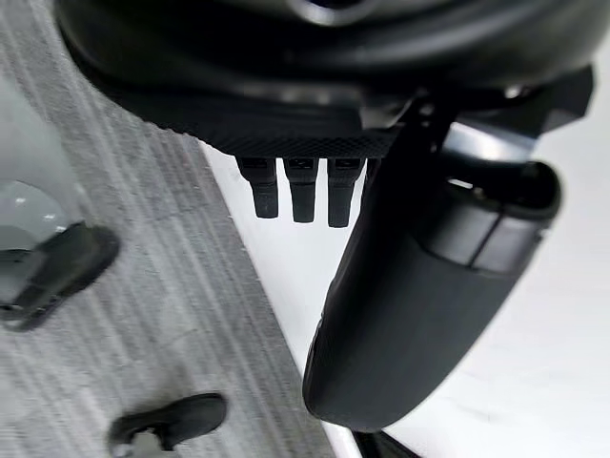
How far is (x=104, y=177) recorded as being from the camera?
488 mm

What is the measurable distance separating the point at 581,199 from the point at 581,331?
0.071 meters

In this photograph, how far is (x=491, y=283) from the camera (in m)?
0.045

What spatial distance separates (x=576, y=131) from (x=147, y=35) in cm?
15.2

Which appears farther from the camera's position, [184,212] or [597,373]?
[184,212]

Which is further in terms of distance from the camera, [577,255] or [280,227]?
[280,227]

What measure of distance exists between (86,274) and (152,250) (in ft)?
0.339

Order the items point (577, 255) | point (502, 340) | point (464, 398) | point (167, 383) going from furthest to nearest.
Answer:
1. point (167, 383)
2. point (464, 398)
3. point (502, 340)
4. point (577, 255)

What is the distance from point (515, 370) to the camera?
0.187m

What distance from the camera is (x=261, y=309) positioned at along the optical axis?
595 millimetres

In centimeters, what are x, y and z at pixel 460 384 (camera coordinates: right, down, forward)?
(11.8, 11.5, 23.5)

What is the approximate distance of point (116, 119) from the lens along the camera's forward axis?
0.503m

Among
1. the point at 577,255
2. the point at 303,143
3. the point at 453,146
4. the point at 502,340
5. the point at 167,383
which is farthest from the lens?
the point at 167,383

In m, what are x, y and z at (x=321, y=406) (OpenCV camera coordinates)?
(0.001, 0.040, 0.070)

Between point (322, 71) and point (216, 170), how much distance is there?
56.2 cm

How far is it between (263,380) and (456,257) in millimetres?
626

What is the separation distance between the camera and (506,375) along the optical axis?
0.637ft

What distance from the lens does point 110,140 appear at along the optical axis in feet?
1.627

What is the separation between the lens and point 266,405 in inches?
23.03

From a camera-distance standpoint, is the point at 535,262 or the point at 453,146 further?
the point at 535,262

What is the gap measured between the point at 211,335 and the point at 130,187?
0.307 m

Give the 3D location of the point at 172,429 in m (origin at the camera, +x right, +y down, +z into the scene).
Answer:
(-0.251, 0.319, 0.487)

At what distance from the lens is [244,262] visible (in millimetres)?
587
